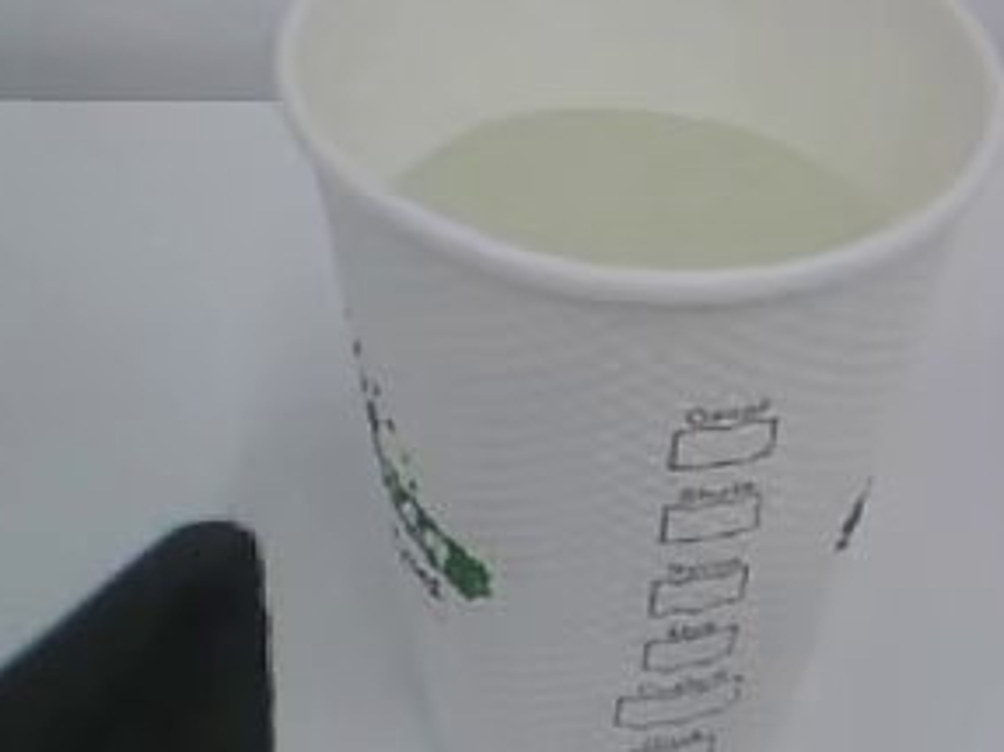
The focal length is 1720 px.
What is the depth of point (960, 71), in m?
0.210
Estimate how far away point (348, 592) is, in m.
0.278
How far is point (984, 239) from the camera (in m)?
0.371
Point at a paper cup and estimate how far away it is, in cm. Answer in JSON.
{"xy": [648, 428], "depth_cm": 17.7}
